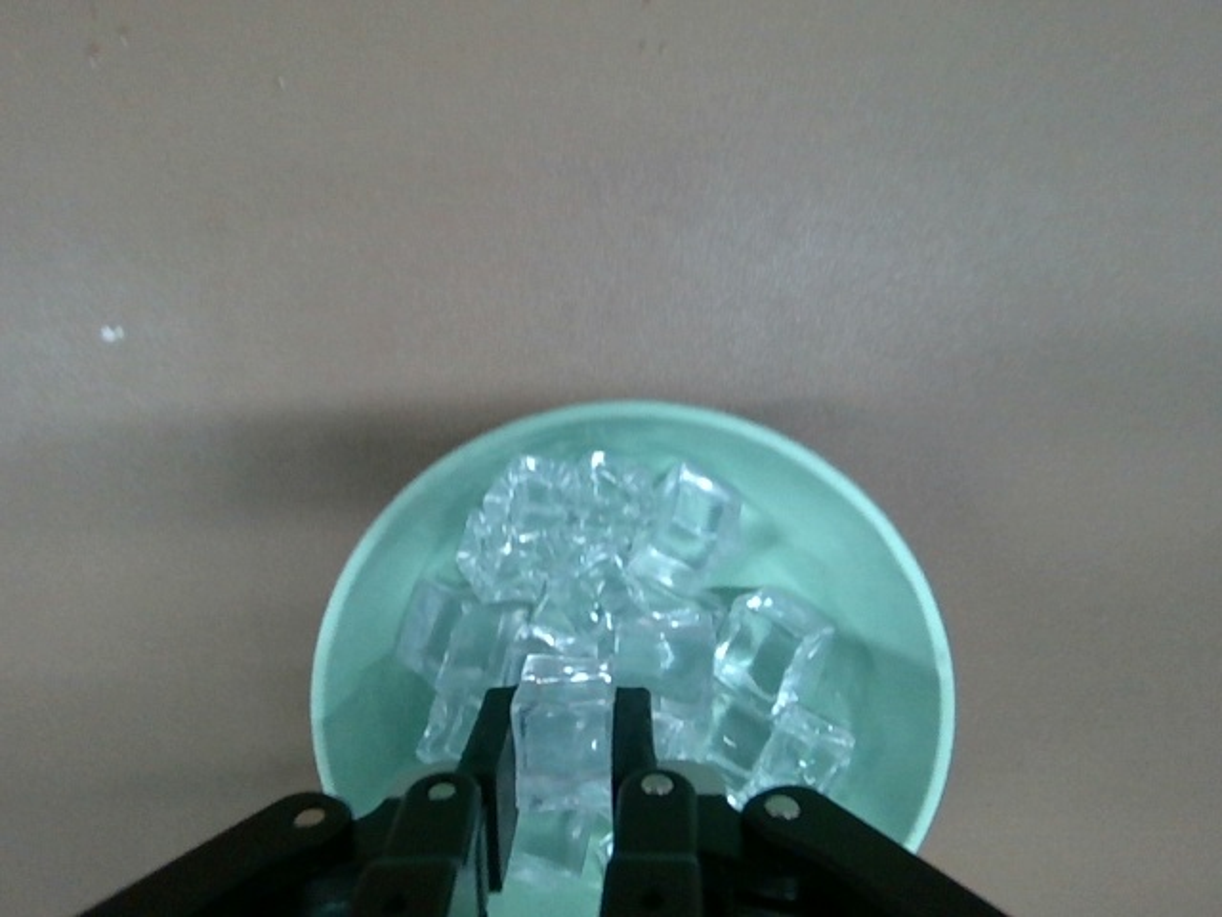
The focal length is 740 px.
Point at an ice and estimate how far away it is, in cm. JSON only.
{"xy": [562, 698], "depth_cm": 14.9}
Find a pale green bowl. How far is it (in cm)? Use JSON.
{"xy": [821, 543], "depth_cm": 17.4}
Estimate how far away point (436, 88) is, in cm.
19.0
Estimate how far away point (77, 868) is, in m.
0.220
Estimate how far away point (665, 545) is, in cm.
18.3
